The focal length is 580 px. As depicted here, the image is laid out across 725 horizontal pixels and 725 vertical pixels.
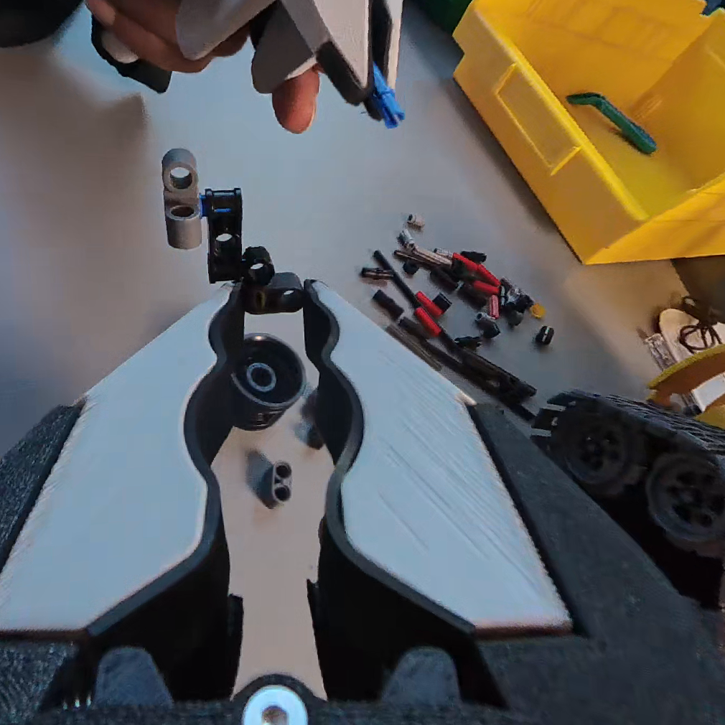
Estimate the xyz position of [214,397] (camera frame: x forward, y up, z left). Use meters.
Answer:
(0.098, -0.006, 0.026)

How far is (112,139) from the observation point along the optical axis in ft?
0.799

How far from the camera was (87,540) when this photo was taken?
68mm

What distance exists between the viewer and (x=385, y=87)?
0.465 ft

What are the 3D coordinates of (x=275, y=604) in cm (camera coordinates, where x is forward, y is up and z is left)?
(18.3, -7.6, 3.0)

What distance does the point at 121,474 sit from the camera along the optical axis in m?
0.078

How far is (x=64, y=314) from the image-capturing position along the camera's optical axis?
0.191 meters

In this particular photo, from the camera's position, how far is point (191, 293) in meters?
0.226

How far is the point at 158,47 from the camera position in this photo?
0.685ft

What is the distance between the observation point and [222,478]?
0.193 metres

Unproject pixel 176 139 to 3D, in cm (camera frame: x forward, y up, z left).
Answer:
(26.6, 10.7, 9.2)

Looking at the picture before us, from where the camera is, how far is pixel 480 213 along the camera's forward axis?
0.374m
